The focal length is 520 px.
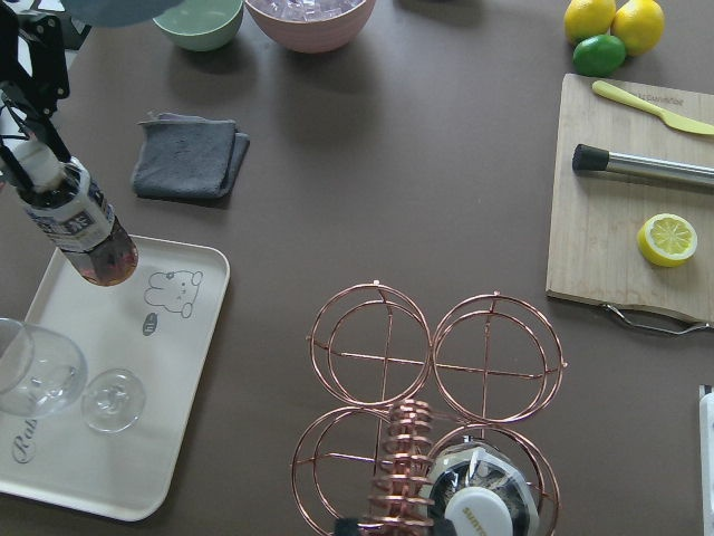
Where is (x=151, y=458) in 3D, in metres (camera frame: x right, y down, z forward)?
(-0.216, 0.196, 0.544)

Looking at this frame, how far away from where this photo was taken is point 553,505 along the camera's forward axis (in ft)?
1.686

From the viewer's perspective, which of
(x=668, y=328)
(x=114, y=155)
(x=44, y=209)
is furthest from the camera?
(x=114, y=155)

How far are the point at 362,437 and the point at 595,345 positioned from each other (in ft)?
0.905

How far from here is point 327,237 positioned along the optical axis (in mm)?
640

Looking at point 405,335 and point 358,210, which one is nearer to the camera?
point 405,335

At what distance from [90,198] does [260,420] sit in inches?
10.97

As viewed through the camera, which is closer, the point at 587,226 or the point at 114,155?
the point at 587,226

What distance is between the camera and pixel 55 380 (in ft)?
1.396

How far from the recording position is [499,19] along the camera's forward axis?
770mm

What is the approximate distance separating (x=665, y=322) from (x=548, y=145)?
26.1 centimetres

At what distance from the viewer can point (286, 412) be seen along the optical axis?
1.835 feet

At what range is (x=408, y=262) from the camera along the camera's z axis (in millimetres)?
622

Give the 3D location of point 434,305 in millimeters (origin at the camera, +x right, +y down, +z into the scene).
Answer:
(89, 40, 601)

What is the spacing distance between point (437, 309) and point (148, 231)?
1.214 feet

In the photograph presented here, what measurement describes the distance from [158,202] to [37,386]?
0.311 m

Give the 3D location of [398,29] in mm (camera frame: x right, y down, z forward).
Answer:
(61, -358, 769)

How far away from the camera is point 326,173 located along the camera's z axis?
0.676 metres

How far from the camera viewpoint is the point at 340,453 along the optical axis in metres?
0.541

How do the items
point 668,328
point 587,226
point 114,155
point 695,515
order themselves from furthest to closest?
point 114,155, point 587,226, point 668,328, point 695,515

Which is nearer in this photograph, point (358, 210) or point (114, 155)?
point (358, 210)

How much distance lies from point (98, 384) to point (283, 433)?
21.6 cm

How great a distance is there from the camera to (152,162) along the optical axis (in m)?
0.680
